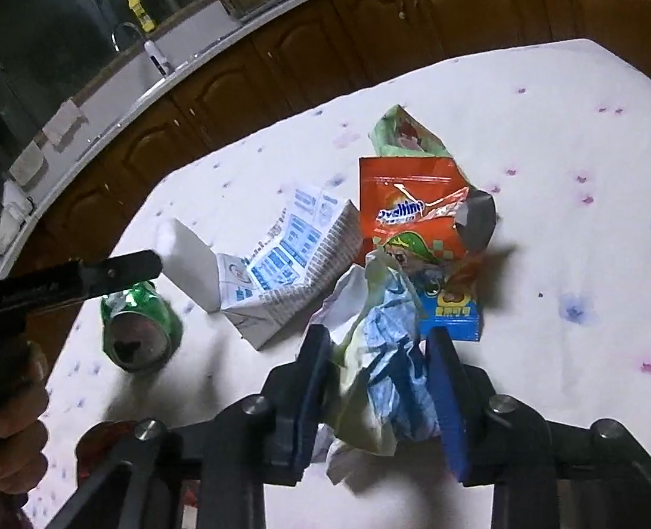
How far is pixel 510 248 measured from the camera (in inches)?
6.95

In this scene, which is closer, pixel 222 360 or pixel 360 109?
pixel 222 360

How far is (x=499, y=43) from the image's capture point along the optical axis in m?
0.709

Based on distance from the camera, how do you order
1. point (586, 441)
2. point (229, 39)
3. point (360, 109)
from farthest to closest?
1. point (229, 39)
2. point (360, 109)
3. point (586, 441)

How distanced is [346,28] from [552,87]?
4.184 feet

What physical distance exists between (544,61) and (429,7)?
75.5cm

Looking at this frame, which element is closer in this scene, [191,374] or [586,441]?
[586,441]

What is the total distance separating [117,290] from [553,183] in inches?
10.69

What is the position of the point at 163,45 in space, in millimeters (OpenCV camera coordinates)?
(-815, -1014, 1401)

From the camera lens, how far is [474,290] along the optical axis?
0.540 ft

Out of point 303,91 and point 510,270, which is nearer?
point 510,270

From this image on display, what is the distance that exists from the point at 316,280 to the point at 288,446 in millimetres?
144

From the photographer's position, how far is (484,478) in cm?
6.1

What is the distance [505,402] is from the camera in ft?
0.240

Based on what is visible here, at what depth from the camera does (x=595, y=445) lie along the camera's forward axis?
57mm

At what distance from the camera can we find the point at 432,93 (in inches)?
12.73

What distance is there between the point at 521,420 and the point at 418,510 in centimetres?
8.4

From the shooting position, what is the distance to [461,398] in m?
0.078

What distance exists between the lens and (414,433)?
0.114 metres

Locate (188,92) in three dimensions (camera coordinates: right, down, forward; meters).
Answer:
(-0.517, -0.606, 1.158)

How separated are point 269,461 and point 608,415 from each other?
0.126 meters

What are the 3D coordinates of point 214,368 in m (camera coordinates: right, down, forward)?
(-0.075, 0.069, 0.230)

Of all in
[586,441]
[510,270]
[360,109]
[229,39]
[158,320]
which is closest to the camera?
[586,441]
